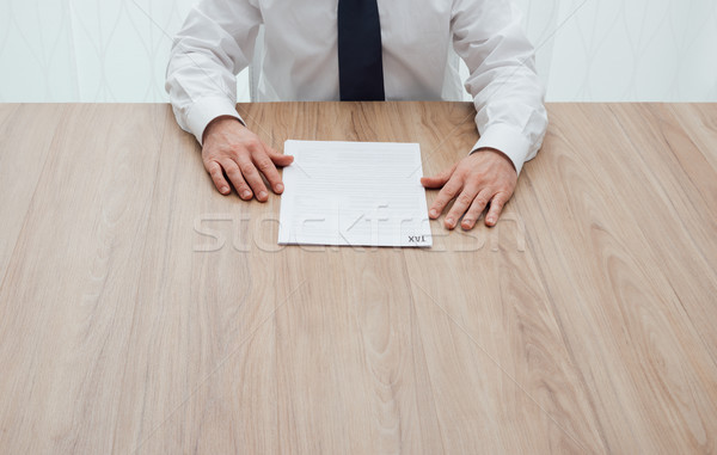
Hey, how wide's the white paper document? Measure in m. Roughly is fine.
around 0.2 m

